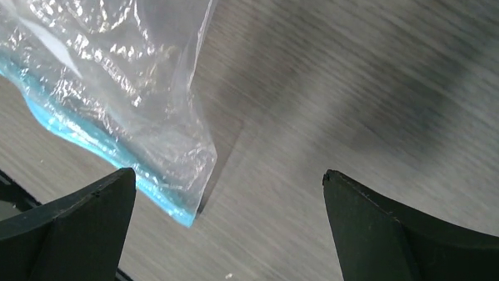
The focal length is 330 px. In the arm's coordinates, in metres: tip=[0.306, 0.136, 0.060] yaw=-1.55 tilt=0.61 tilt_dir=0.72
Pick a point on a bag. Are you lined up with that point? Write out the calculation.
Bag: pixel (92, 24)
Where the gripper would land if lowered straight down: (261, 141)
Offset right in the picture ≈ -0.114 m
Offset up in the picture ≈ 0.059 m
Picture right, in the arm's axes = (cos(yaw), sin(yaw)) = (cos(-1.55), sin(-1.55)) = (0.021, -1.000)
Picture up, in the arm's axes = (-sin(yaw), cos(yaw)) = (1.000, 0.021)
Move = offset right * picture right + offset up * picture up = -0.114 * (0.021, -1.000) + 0.059 * (1.000, 0.021) = (0.057, 0.115) m
Goal = tip + move = (0.306, 0.136) + (0.057, 0.115) = (0.363, 0.251) m
Distance to move = sqrt(0.057^2 + 0.115^2) = 0.128 m
Lined up (within 0.02 m)? 0.128 >= 0.02, so no
